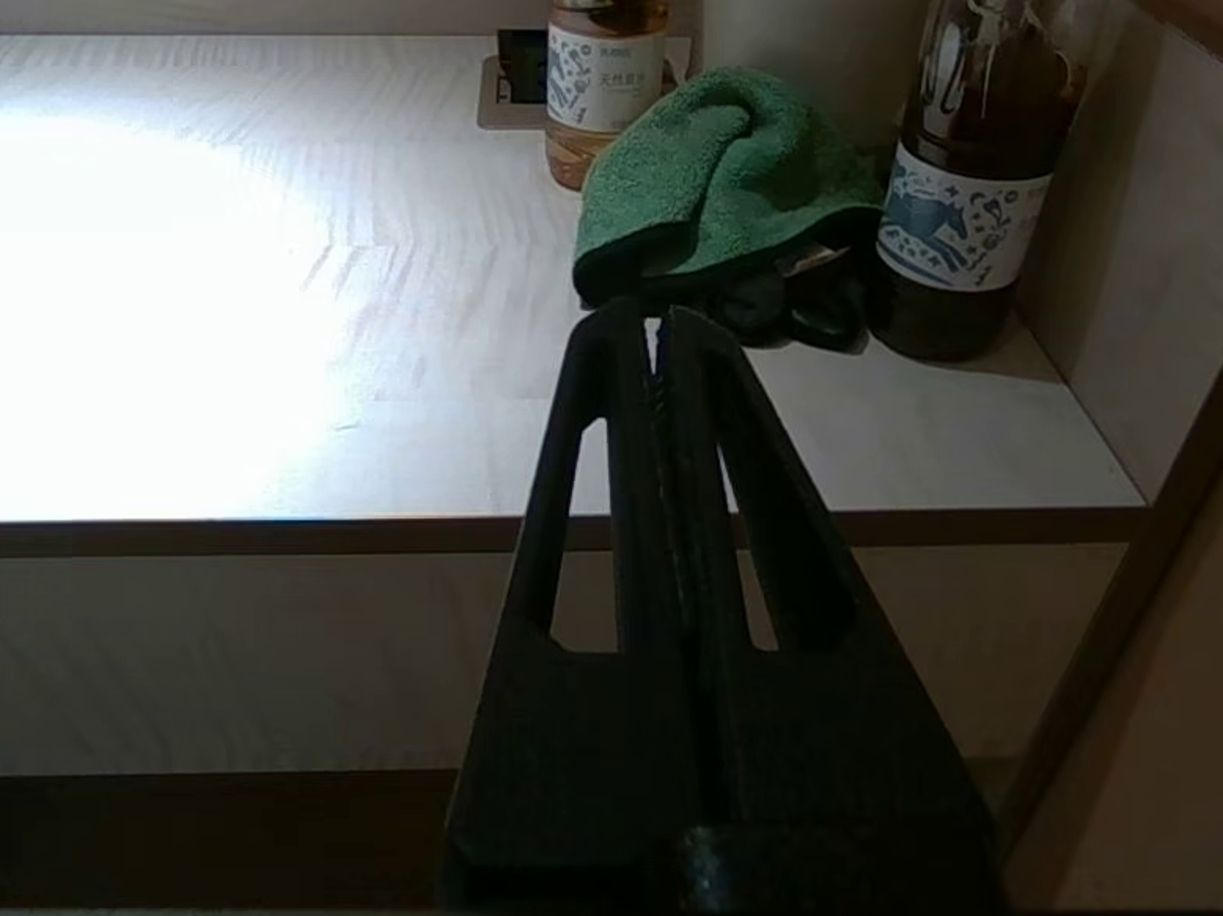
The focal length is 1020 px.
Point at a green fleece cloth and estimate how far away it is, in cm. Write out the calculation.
Position in the image: (733, 181)
Edges: (581, 222), (843, 138)
Apparent size = √((843 − 581)² + (222 − 138)²) = 275 px
Actual size ≈ 13.6 cm
Depth = focal length × actual size ÷ apparent size = 1020 × 13.6 ÷ 275 = 50.4 cm
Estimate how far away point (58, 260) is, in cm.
51.1
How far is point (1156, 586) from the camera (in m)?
0.423
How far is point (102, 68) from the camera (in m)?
0.712
